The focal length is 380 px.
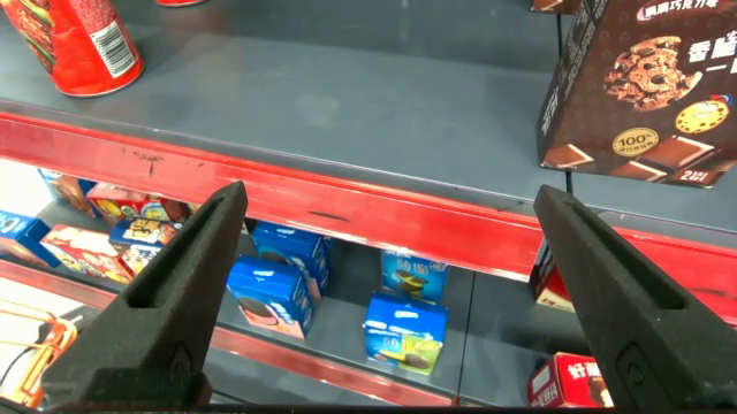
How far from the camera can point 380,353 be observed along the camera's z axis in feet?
1.652

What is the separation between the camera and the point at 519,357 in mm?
542

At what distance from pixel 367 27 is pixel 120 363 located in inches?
14.00

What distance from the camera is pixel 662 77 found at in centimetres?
16.5

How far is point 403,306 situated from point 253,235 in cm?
22.9

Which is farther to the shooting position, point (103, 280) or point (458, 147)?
point (103, 280)

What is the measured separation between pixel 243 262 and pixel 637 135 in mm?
460

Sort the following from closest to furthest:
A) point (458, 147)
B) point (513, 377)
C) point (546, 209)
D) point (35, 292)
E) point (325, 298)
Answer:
point (546, 209)
point (458, 147)
point (513, 377)
point (325, 298)
point (35, 292)

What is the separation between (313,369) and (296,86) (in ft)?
1.492

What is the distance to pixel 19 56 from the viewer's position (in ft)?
1.131

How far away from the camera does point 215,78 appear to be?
0.307 m

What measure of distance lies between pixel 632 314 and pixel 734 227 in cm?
17.2

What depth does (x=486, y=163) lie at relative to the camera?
23.0cm

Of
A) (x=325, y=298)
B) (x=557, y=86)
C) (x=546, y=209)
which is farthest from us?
(x=325, y=298)

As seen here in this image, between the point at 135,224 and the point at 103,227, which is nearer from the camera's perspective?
the point at 135,224

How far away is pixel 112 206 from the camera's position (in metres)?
0.656

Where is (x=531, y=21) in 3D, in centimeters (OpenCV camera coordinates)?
(15.5, -17.6, 35.3)

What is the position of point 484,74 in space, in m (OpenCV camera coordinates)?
(0.092, -0.105, 0.295)

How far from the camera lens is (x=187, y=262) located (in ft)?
0.281

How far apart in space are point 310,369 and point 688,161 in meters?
0.548

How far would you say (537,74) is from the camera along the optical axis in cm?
29.2

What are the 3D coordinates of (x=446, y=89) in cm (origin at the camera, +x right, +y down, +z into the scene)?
(6.0, -8.9, 28.4)

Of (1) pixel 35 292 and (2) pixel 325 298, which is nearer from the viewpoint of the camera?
(2) pixel 325 298
